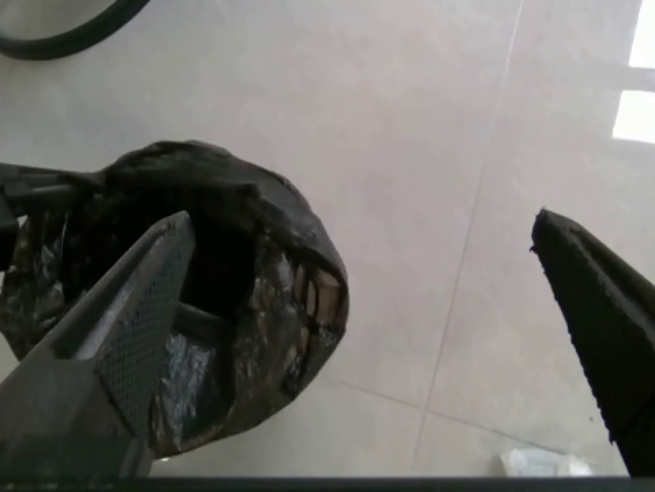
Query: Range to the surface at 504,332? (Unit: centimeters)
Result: 52.3 cm or so.
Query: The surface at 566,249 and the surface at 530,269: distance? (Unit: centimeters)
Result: Around 44.3 cm.
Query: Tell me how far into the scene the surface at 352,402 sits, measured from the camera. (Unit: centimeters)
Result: 54.2 cm from the camera.
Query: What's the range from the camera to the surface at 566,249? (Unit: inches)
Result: I'd say 4.8 in.
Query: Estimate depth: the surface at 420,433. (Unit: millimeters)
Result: I'd estimate 524 mm.
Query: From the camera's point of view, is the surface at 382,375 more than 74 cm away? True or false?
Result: false
